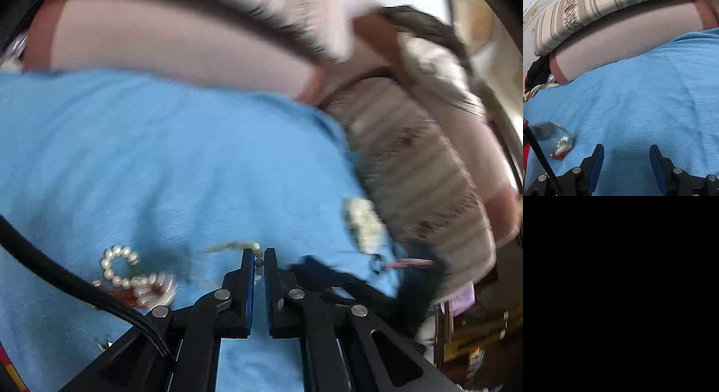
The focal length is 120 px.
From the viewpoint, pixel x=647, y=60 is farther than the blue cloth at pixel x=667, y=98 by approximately 128 mm.
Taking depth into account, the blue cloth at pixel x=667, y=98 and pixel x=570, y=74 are 451 mm apart.
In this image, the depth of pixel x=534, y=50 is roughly 428 mm.
